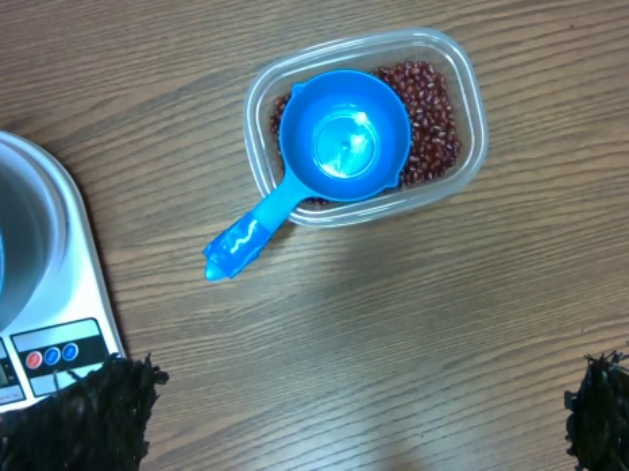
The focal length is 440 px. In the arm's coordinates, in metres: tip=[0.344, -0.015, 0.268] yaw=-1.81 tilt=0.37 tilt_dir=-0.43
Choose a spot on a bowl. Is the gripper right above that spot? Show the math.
Bowl: pixel (367, 51)
Spot straight below the gripper: (345, 246)
Gap right in the image ~ 0.013 m
Gap up in the image ~ 0.141 m
Image right, in the arm's axes = (cos(yaw), sin(yaw)) = (cos(-1.81), sin(-1.81)) = (-0.237, -0.972)
Image up, in the arm's axes = (-sin(yaw), cos(yaw)) = (0.972, -0.237)
Move = gap right * image right + gap up * image up = 0.013 * (-0.237, -0.972) + 0.141 * (0.972, -0.237) = (0.134, -0.046) m
New position = tip + move = (0.344, -0.015) + (0.134, -0.046) = (0.478, -0.061) m
Length of the move = sqrt(0.134**2 + (-0.046)**2) = 0.142 m
Lined up (within 0.02 m)? 0.142 >= 0.02, so no
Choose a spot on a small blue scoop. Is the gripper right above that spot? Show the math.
Small blue scoop: pixel (343, 127)
Spot straight below the gripper: (345, 246)
Gap right in the image ~ -0.003 m
Gap up in the image ~ 0.092 m
Image right, in the arm's axes = (cos(yaw), sin(yaw)) = (cos(-1.81), sin(-1.81)) = (-0.237, -0.972)
Image up, in the arm's axes = (-sin(yaw), cos(yaw)) = (0.972, -0.237)
Move = gap right * image right + gap up * image up = -0.003 * (-0.237, -0.972) + 0.092 * (0.972, -0.237) = (0.090, -0.019) m
New position = tip + move = (0.344, -0.015) + (0.090, -0.019) = (0.434, -0.034) m
Length of the move = sqrt(0.090**2 + (-0.019)**2) = 0.092 m
Lined up (within 0.02 m)? 0.092 >= 0.02, so no
